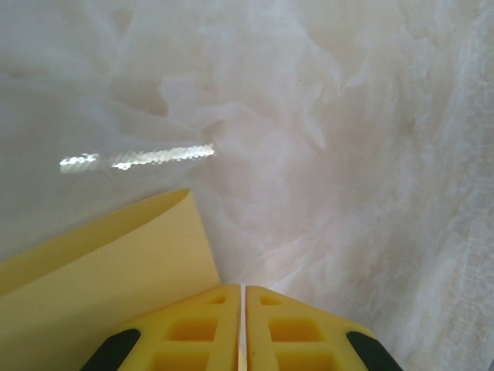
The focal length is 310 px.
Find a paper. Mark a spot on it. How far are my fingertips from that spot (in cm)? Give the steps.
Where the fingertips would meet: pixel (244, 299), depth ≈ 9.4 cm
Paper: pixel (140, 259), depth ≈ 7.0 cm
Ahead = object depth − fingertip depth = 7.0 − 9.4 = -2.4 cm
Right of the fingertips ≈ -2.4 cm
Down from the fingertips ≈ -1.8 cm
Total distance = √(ahead² + right² + down²) = √((-2.4)² + (-2.4)² + (-1.8)²) = 3.8 cm
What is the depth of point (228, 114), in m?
0.09
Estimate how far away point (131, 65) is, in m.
0.07
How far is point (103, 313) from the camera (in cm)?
6.6
